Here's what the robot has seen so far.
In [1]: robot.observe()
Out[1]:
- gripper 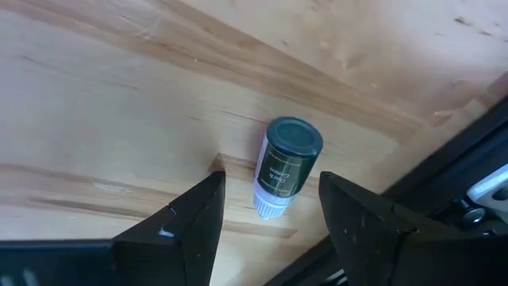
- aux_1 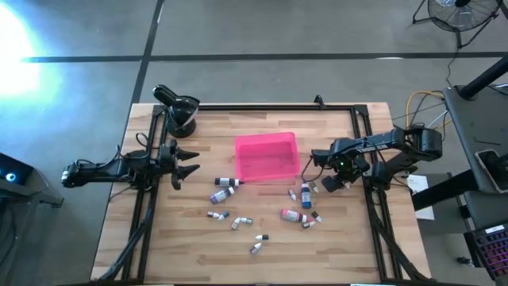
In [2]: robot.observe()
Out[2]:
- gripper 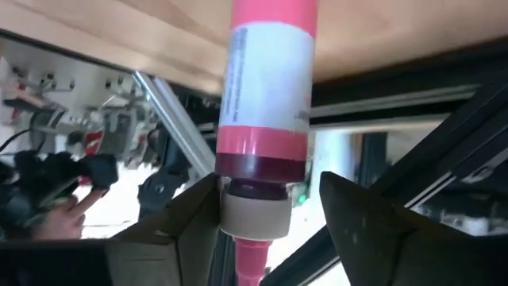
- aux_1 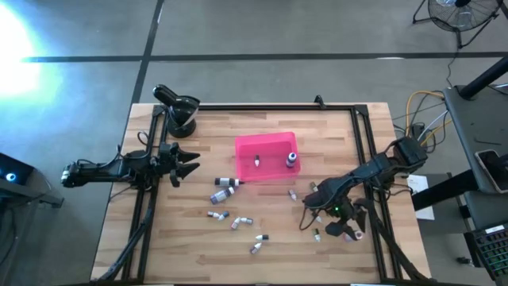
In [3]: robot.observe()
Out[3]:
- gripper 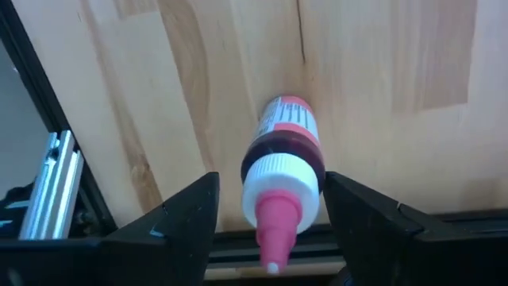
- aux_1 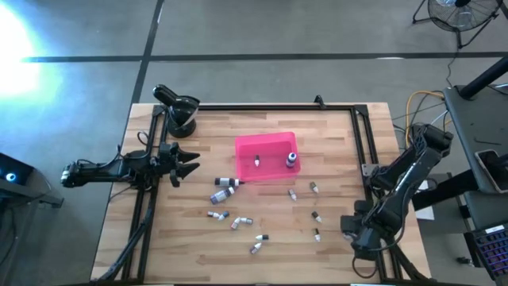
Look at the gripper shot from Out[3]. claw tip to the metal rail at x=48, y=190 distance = 17 cm
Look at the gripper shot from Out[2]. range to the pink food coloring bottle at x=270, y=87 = 8 cm
